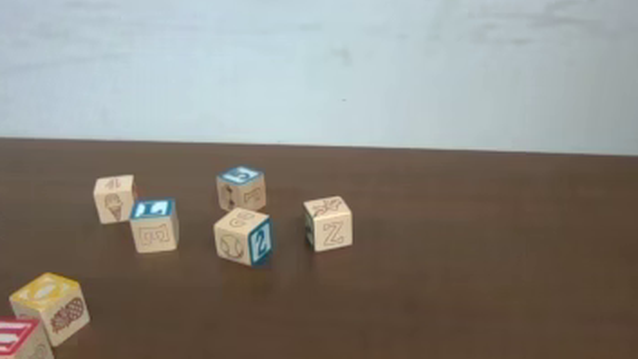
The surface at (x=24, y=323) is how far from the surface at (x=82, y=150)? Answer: Roughly 34.8 cm
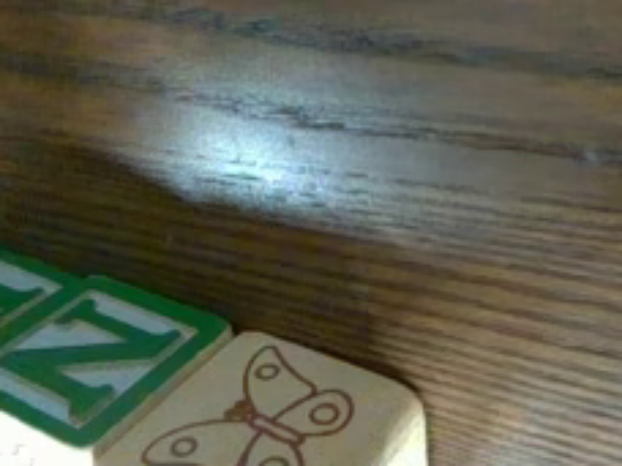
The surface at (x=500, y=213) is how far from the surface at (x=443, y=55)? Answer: Roughly 1.8 cm
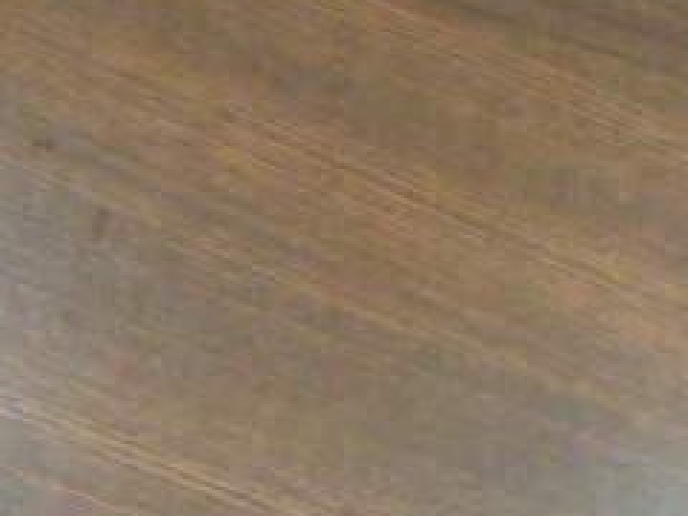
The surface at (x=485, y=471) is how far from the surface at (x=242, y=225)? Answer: Roughly 10.9 cm
